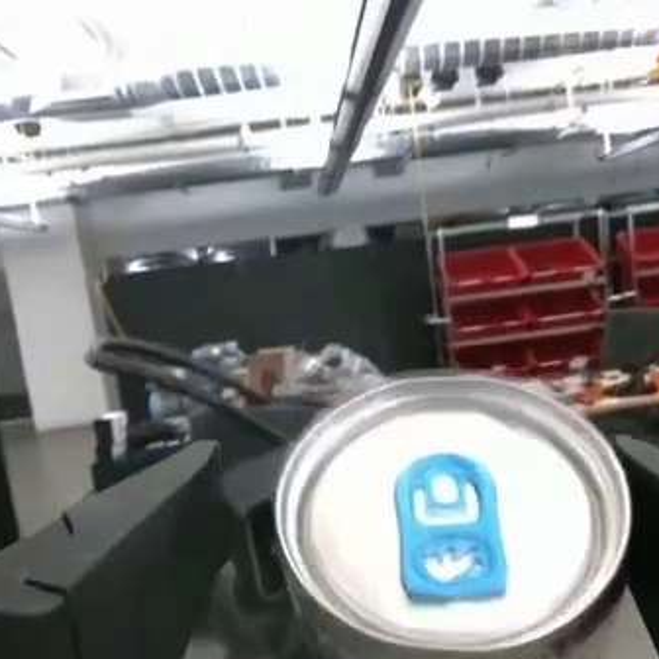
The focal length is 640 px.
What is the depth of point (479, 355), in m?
4.403
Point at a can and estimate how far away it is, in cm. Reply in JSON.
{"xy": [454, 506], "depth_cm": 9.9}
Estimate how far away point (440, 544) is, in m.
0.095
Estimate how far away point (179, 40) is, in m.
3.583
